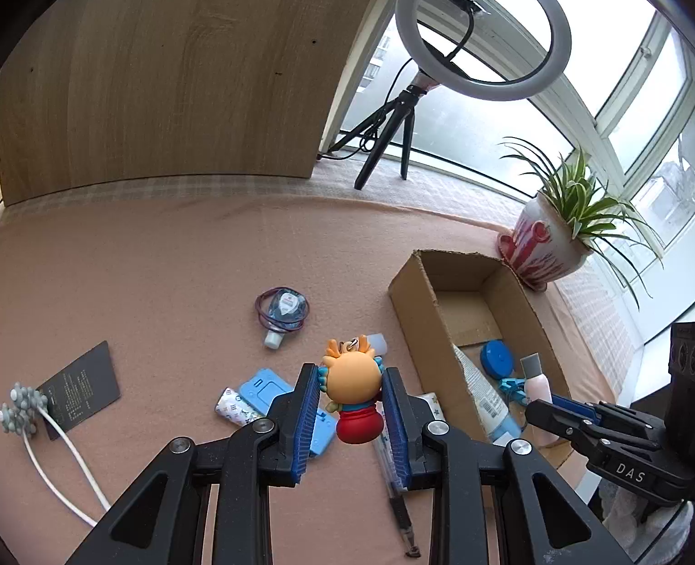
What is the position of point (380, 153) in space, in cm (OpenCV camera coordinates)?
(5.2, -20.6, 41.2)

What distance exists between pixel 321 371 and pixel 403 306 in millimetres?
183

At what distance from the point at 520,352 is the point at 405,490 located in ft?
0.76

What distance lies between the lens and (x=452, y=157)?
0.65 m

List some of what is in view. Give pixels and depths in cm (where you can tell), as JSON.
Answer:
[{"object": "counter", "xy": [167, 280], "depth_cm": 22.6}, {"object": "dragon toy", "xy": [351, 392], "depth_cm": 11.0}, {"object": "dark card", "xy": [83, 385]}, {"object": "white cable", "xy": [79, 459]}]

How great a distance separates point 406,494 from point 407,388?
102 mm

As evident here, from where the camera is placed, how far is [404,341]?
28.2 centimetres

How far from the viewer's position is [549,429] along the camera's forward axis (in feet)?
0.44

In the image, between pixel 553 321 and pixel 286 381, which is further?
pixel 553 321

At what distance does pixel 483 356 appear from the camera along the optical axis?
295 mm

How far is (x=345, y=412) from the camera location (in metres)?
0.11

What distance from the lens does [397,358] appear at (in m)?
0.27

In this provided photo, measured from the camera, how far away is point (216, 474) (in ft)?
0.20

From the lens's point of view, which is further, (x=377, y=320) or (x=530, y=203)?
(x=530, y=203)

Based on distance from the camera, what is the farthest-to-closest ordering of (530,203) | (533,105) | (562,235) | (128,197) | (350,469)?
1. (533,105)
2. (530,203)
3. (562,235)
4. (128,197)
5. (350,469)

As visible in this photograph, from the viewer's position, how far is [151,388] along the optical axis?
167 millimetres

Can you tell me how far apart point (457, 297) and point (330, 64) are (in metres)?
0.36

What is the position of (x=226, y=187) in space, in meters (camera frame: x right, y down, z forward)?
(-0.161, -0.128, 0.334)
